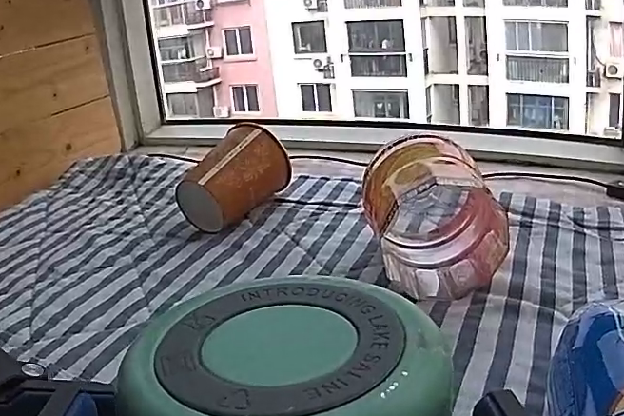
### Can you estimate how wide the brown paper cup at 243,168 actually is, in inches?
roughly 2.3 inches

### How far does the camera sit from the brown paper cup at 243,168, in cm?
The camera is 48.8 centimeters from the brown paper cup at 243,168.

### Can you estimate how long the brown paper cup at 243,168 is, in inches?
around 4.1 inches

